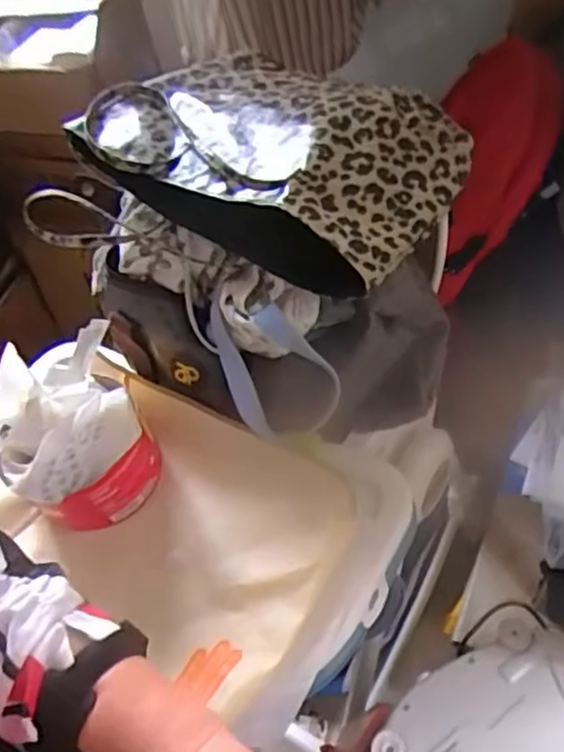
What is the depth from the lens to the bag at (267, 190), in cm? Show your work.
Edges: (104, 92), (415, 250)
Physical size across the view ≈ 37.2 cm
Size in pixels = √((415 − 104)² + (250 − 92)²) = 349 px
Focal length ≈ 690 px
Distance from the camera = focal length × physical size ÷ size in pixels = 690 × 37.2 ÷ 349 = 73.5 cm
